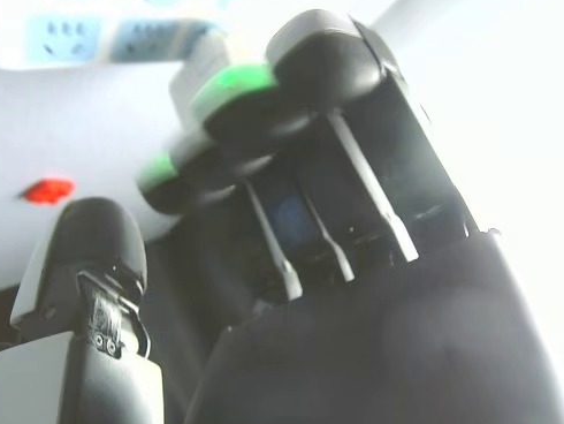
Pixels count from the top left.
Camera distance of point column 28, row 127? Answer in inches.
Answer: 13.2
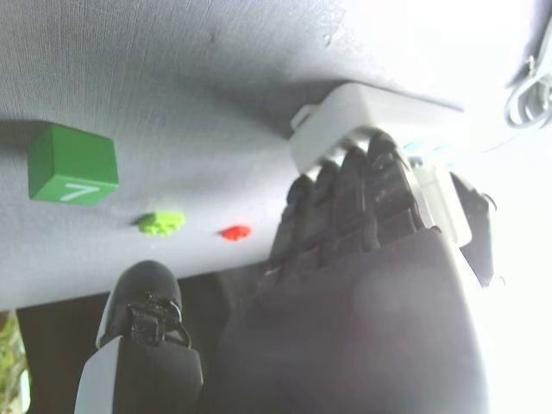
Camera distance of point column 325, row 22? Answer in inches.
Answer: 6.5
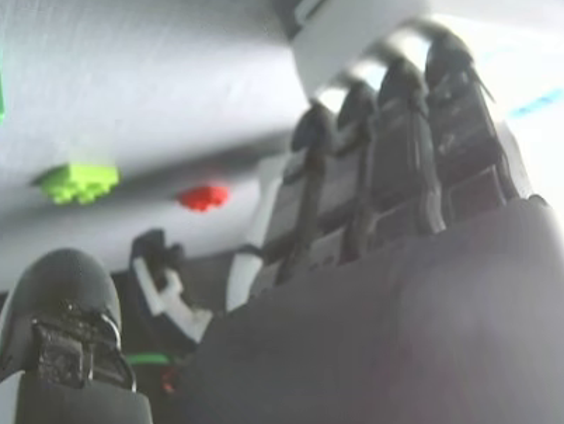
Camera distance of point column 136, row 232? Answer in inches.
Answer: 23.8
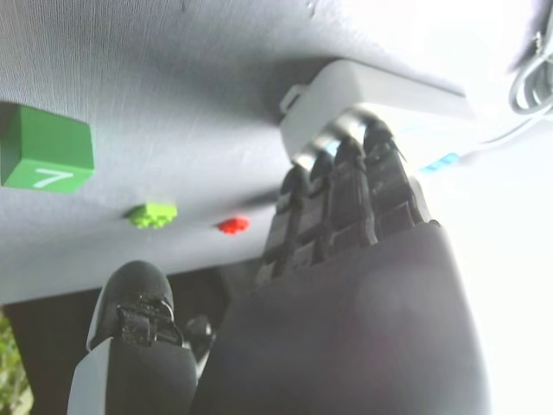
Camera distance of point column 270, row 130? Answer in inches.
Answer: 10.6
